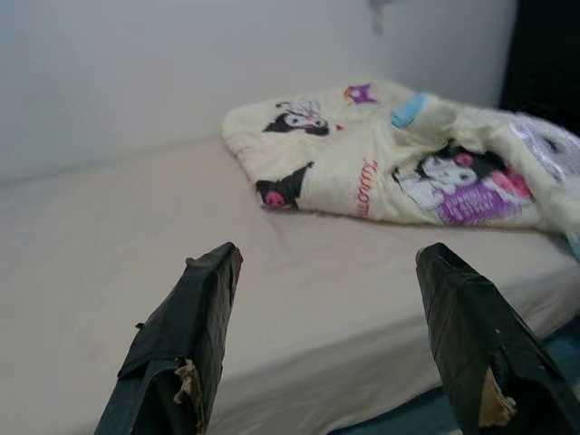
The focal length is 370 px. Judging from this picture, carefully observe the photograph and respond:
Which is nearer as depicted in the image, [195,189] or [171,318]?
[171,318]

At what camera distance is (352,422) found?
587mm

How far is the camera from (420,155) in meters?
0.731

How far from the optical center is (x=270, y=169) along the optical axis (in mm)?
821

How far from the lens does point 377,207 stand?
68.7 cm

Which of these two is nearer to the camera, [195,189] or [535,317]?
[535,317]

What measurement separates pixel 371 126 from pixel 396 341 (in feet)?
1.494

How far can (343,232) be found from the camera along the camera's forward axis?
27.35 inches

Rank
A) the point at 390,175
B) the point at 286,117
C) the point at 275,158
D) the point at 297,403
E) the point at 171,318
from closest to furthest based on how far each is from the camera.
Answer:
the point at 171,318 < the point at 297,403 < the point at 390,175 < the point at 275,158 < the point at 286,117

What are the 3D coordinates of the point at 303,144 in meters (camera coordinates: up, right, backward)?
(0.169, 0.030, -0.892)

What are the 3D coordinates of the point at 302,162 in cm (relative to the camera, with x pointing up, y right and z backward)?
(11.2, 2.5, -80.4)

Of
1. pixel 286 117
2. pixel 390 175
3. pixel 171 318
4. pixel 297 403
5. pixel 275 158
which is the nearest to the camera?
pixel 171 318

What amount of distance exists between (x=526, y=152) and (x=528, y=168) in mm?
28

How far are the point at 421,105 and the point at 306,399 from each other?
1.845 ft

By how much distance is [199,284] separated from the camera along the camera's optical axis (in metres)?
0.078

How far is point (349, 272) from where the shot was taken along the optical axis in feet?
2.005

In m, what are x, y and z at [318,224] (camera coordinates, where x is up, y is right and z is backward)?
(-0.020, 0.055, -0.726)

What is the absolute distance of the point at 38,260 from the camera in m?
0.779

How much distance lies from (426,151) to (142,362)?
2.462 ft

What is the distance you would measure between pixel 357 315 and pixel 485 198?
0.313 metres

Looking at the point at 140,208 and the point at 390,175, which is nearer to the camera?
the point at 390,175

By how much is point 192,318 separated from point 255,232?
2.180 ft

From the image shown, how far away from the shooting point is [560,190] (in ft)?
1.895
